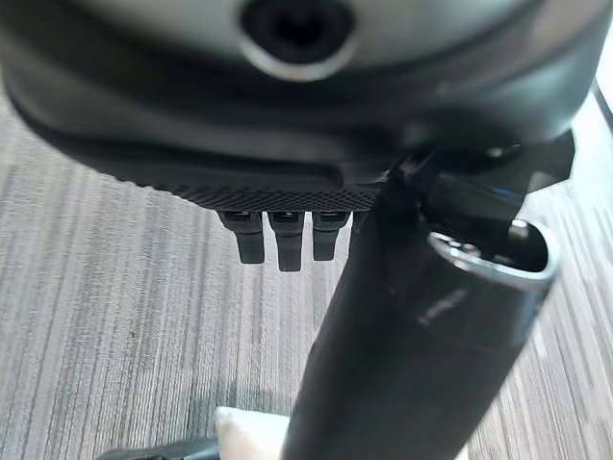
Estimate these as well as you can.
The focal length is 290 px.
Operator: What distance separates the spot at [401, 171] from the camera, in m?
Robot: 0.065 metres
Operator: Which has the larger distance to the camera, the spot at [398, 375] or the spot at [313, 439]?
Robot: the spot at [313, 439]
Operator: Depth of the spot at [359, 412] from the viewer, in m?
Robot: 0.076 metres
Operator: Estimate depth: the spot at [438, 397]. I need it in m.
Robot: 0.067 metres
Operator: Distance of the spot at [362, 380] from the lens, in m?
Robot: 0.074 metres
